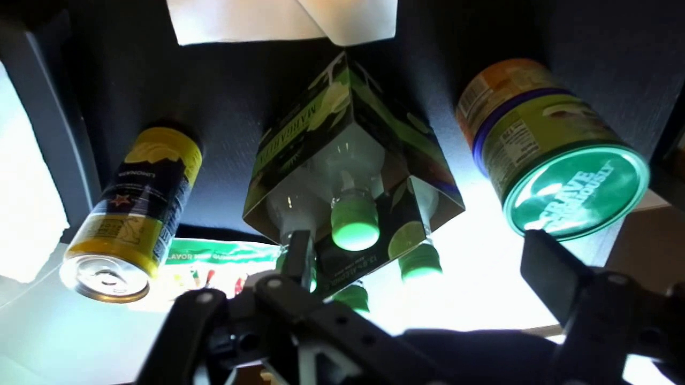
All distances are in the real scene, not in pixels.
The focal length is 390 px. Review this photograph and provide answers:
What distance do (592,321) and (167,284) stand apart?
447mm

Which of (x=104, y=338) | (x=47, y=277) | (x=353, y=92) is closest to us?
(x=353, y=92)

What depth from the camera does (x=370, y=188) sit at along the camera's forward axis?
0.247 meters

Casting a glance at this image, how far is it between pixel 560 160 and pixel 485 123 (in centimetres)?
7.2

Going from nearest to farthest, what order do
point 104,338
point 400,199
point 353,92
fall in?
point 400,199
point 353,92
point 104,338

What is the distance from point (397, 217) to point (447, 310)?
390 millimetres

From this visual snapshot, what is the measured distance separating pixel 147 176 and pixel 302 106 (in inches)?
4.97

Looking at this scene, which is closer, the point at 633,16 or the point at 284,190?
the point at 284,190

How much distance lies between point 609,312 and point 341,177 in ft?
0.563

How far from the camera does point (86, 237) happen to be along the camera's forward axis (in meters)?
0.247

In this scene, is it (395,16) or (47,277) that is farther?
(47,277)

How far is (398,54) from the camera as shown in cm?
31.0

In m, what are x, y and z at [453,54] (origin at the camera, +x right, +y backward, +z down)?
(0.086, -0.313, -0.112)

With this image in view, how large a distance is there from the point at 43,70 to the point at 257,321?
265 mm

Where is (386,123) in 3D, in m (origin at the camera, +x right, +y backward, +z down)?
(0.028, -0.267, -0.049)

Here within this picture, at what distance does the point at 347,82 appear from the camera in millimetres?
262

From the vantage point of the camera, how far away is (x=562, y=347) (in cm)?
8.0

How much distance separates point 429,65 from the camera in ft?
1.043

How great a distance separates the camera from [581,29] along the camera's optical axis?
0.305 metres

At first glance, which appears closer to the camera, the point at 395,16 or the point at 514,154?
the point at 514,154

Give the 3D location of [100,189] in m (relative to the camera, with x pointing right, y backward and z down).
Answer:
(-0.228, -0.366, -0.006)

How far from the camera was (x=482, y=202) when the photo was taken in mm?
427

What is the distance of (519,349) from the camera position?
0.294 feet
